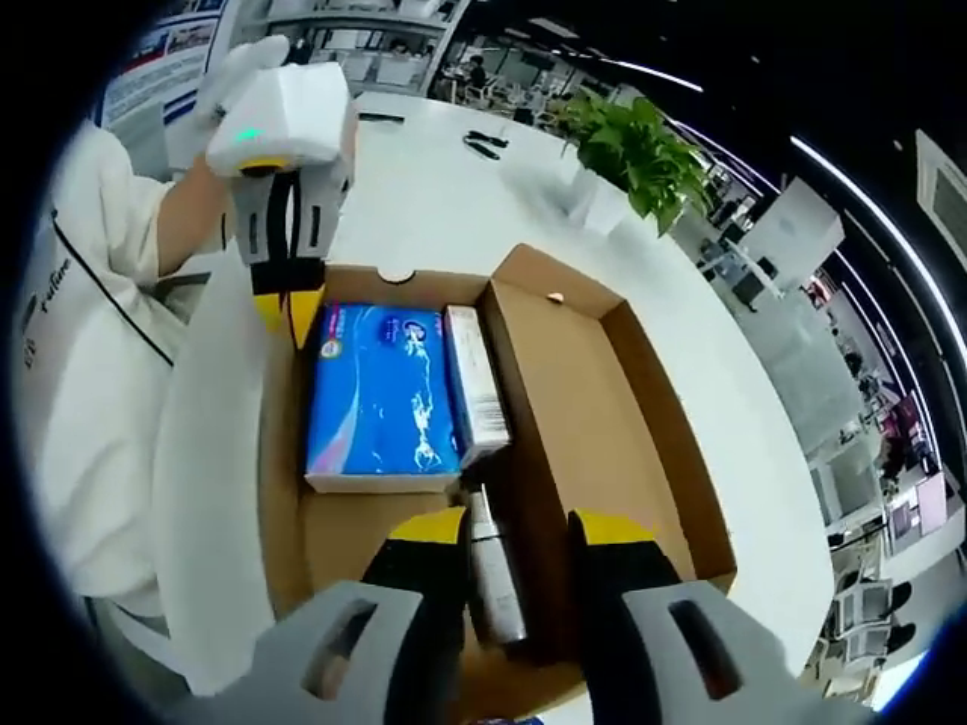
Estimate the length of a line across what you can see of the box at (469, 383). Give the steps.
Physical span ≈ 3.1 cm
Edge pixels: (450, 387), (494, 380)
Span in the image = √((494 - 450)² + (387 - 380)²) = 45 px
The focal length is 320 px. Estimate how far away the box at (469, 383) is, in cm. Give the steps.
Distance = focal length · physical span / span in the image = 320 · 3.1 / 45 = 22.0 cm
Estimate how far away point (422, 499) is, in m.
0.22
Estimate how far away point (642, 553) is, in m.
0.07
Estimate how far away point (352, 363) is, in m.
0.20
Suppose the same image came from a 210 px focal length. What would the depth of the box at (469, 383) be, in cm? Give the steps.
Distance = focal length · physical span / span in the image = 210 · 3.1 / 45 = 14.5 cm
